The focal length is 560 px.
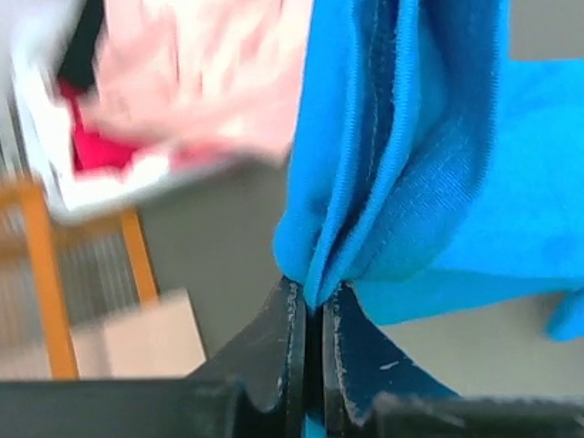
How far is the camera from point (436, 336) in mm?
591

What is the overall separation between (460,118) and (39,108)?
1.985 ft

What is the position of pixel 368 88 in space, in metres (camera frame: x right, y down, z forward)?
(0.016, -0.027, 0.116)

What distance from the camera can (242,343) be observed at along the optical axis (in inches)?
3.70

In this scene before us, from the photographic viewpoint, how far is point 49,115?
0.62 m

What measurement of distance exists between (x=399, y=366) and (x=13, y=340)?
653 millimetres

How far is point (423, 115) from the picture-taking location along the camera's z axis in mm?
120

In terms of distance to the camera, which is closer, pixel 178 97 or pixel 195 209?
pixel 178 97

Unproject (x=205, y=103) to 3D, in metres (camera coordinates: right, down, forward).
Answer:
(-0.087, -0.118, 0.565)

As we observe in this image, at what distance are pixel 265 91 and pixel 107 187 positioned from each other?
19.6 centimetres

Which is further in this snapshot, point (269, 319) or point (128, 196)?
point (128, 196)

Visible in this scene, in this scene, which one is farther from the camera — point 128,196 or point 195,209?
point 195,209

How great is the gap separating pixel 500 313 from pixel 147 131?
41.8 cm

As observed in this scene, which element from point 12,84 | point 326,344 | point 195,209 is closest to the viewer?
point 326,344

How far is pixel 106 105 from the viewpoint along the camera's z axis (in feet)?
1.94

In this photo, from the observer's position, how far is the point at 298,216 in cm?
13.0

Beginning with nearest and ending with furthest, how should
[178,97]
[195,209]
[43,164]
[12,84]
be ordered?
[178,97]
[43,164]
[195,209]
[12,84]

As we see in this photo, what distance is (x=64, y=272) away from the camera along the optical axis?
670 millimetres

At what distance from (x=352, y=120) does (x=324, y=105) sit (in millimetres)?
11

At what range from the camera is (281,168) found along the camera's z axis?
2.250ft

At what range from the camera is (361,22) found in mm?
112

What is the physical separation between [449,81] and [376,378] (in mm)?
67

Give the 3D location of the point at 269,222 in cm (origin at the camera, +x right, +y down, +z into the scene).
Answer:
(-2.6, 0.4, 66.4)
